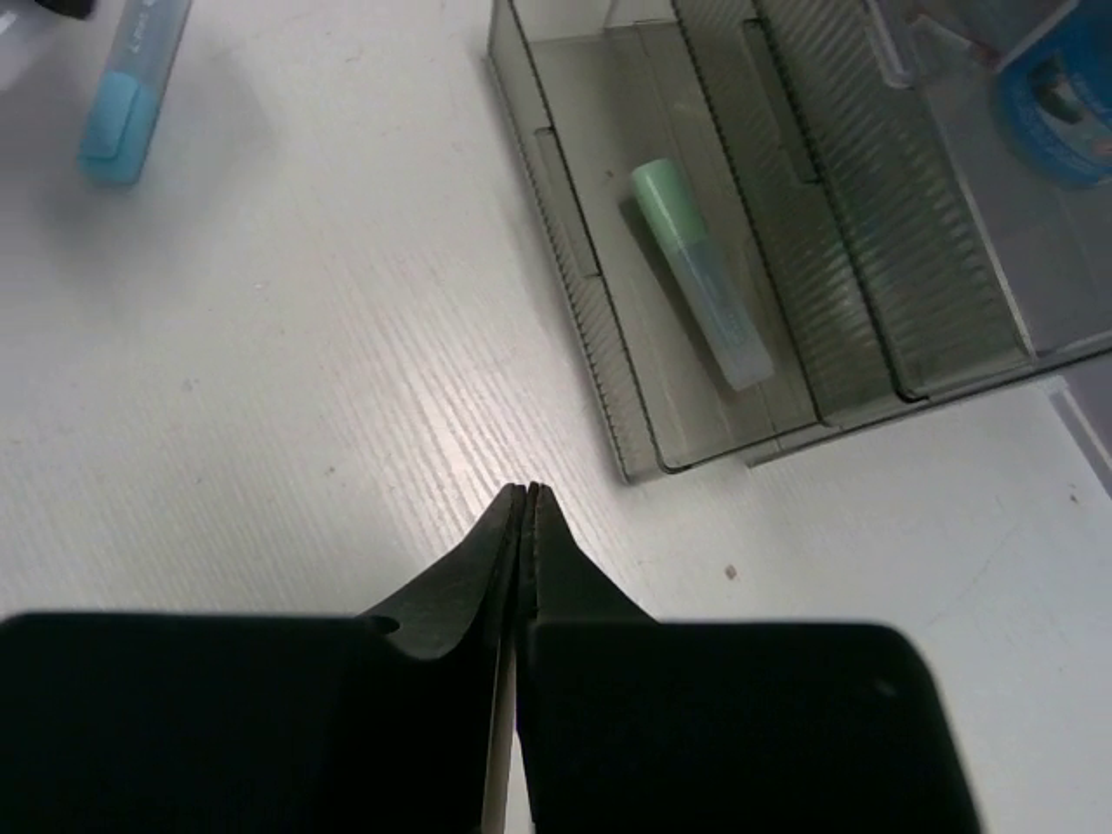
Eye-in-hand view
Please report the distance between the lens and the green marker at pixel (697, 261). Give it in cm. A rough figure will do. 32 cm
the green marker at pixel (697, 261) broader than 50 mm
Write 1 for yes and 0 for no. 0
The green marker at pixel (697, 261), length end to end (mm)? 116 mm
